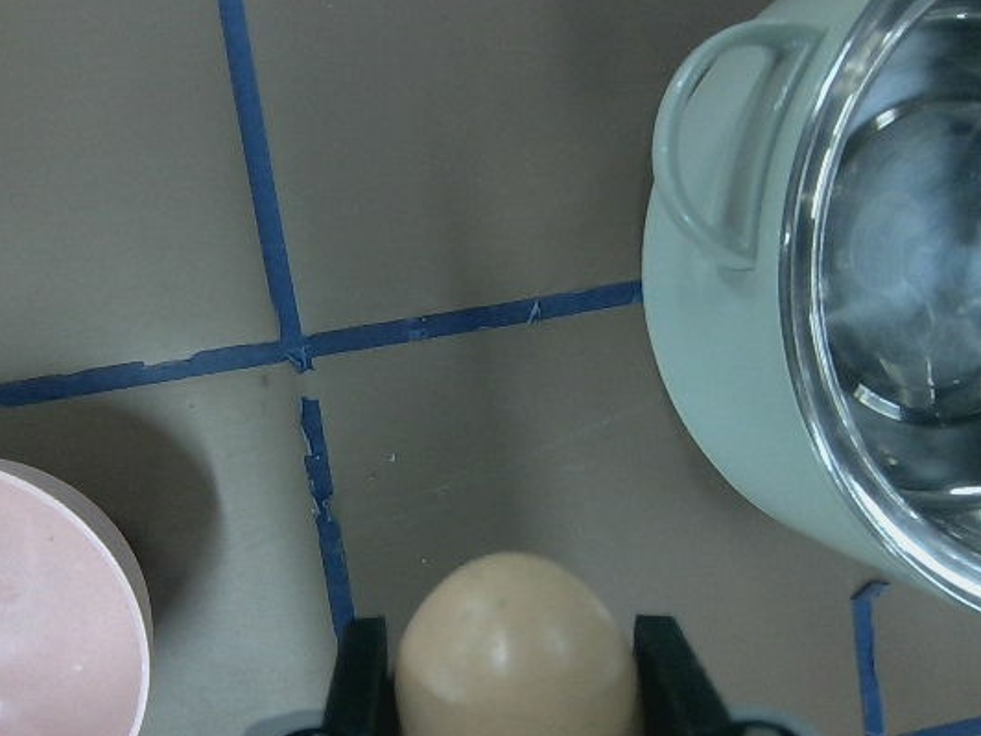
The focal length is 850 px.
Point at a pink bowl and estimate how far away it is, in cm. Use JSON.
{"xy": [0, 605], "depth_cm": 35.2}
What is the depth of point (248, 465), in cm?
36.4
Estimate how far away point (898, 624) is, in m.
0.406
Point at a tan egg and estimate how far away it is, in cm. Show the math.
Location: (517, 683)
Edges: (395, 678), (635, 678)
Apparent size = 635 - 395 = 240 px
Actual size ~ 3.9 cm
Depth = focal length * actual size / apparent size = 850 * 3.9 / 240 = 13.8 cm
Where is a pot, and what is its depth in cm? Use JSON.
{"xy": [845, 406], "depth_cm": 25.5}
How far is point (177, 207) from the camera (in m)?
0.349
